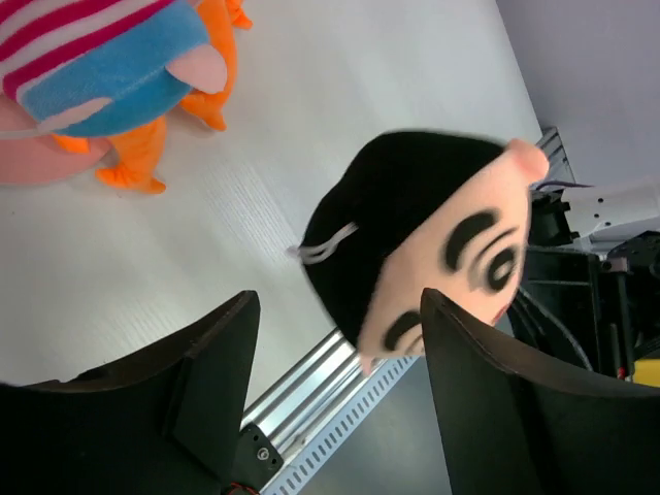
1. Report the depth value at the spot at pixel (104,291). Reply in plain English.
Roughly 39.0 cm.
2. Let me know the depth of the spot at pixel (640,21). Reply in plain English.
Approximately 65.7 cm.
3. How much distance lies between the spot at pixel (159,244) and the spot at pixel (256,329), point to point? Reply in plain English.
Around 31.6 cm.
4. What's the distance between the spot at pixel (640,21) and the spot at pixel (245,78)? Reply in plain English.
Around 65.8 cm, point to point.
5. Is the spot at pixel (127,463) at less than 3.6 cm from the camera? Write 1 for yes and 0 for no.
0
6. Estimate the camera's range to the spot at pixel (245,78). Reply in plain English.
47.4 cm.
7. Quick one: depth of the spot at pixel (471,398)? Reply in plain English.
9.0 cm.
